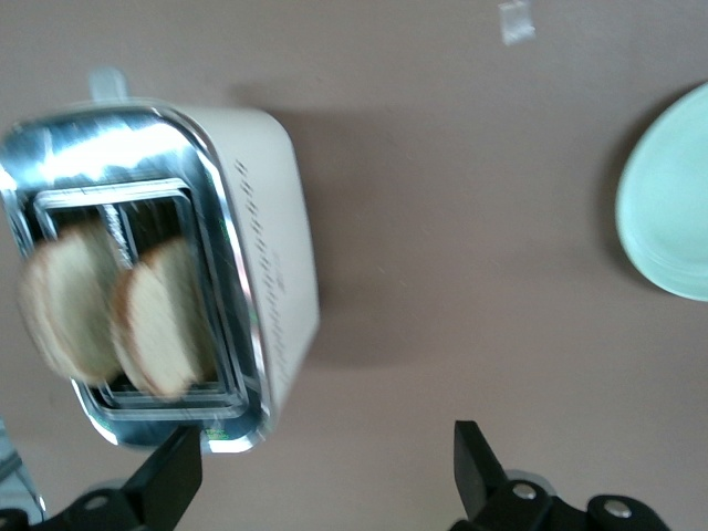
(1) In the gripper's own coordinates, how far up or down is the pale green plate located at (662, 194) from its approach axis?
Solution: Up by 0.111 metres.
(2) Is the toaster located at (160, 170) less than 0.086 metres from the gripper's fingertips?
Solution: Nope.
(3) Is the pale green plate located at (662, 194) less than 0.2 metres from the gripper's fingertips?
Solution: Nope.
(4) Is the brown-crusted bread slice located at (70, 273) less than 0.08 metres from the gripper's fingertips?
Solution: Nope.
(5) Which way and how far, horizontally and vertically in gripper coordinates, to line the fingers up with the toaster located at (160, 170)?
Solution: Left by 0.103 metres, up by 0.112 metres.
